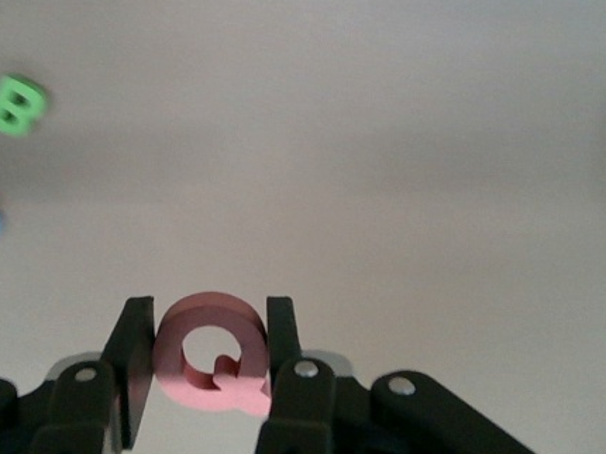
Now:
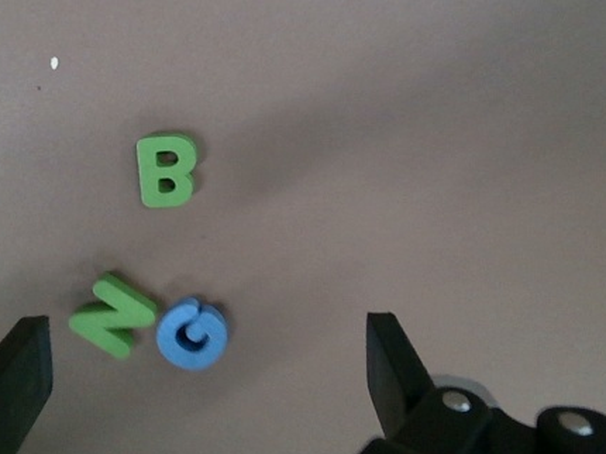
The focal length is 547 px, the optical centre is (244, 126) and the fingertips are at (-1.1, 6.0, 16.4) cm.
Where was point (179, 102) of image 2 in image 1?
[51, 67]
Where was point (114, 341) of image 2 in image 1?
out of view
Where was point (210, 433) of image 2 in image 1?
out of view
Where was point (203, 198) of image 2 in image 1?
[30, 138]
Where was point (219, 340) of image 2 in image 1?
out of view
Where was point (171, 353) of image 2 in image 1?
out of view
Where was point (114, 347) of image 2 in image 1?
out of view
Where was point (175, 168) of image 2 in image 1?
[20, 109]
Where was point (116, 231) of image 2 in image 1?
out of view
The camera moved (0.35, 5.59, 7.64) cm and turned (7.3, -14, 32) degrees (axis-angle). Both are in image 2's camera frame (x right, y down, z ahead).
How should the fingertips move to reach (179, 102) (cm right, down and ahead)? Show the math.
Same point in image 1: (51, 67)
Lens distortion: small
Corrected for the turn = (51, 67) rotated by (-7.3, 14, -32) degrees = (202, 205)
Parallax in y = 205 - 102 = 103 px
Pixels from centre = 205 - 126 = 79 px
Depth = (focal length * move down - pixels from centre * move ahead) / parallax = (547 * 5.59 - 79 * 7.64) / 103 = (3057.73 - 603.56) / 103 = 2454.17 / 103 = 23.8 cm
Right of the camera = (x - centre x) * depth / focal length = (179 - 244) * 23.8 / 547 = -2.8 cm
Down from the camera = (y - centre y) * depth / focal length = (102 - 126) * 23.8 / 547 = -1.0 cm
Offset = (right, down, depth) - fingertips = (-2.8, -1.0, 23.8) - (-1.1, 6.0, 16.4) = (-1.7, -7.0, 7.4) cm
Between the fingers? no
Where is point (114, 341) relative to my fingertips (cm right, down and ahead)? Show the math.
Same point in image 1: out of view, so can't triangulate
Depth ~ 25.0 cm
Right of the camera = (x - centre x) * depth / focal length = (114 - 244) * 25.0 / 547 = -5.9 cm
Down from the camera = (y - centre y) * depth / focal length = (341 - 126) * 25.0 / 547 = 9.8 cm
Offset = (right, down, depth) - fingertips = (-5.9, 9.8, 25.0) - (-1.1, 6.0, 16.4) = (-4.8, 3.8, 8.6) cm
Between the fingers? no
